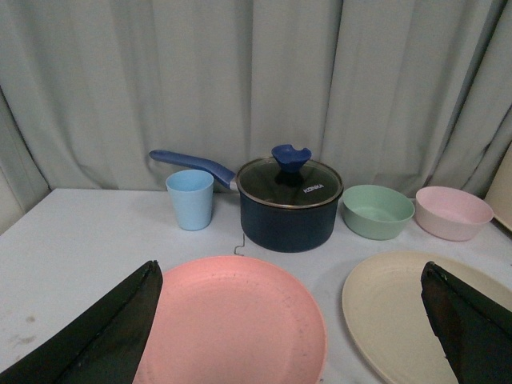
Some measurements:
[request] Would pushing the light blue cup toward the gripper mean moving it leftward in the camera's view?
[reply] No
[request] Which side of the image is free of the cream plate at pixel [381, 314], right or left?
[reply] Left
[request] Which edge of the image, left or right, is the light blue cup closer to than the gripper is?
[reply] Left
